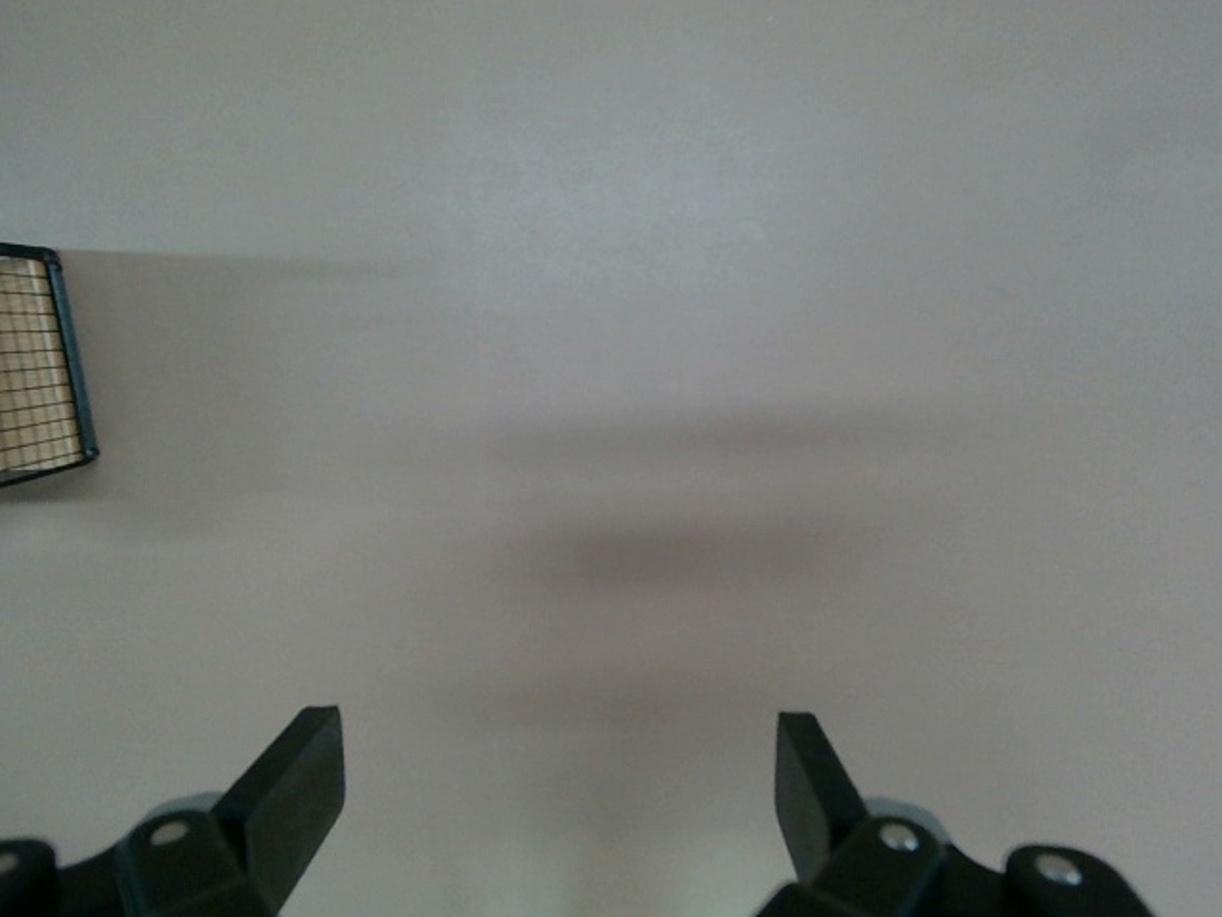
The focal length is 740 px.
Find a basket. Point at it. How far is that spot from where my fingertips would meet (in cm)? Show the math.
Where the fingertips would meet: at (567, 730), depth: about 16.4 cm
Basket: at (42, 362), depth: about 52.8 cm
Forward = object depth - fingertip depth = 52.8 - 16.4 = 36.4 cm
Right of the fingertips: about -40.3 cm
Down from the fingertips: about -13.1 cm
Distance = sqrt(forward^2 + right^2 + down^2) = sqrt(36.4^2 + (-40.3)^2 + (-13.1)^2) = 55.9 cm
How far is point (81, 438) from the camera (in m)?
0.55
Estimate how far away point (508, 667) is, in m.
0.58
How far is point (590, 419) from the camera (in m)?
0.54
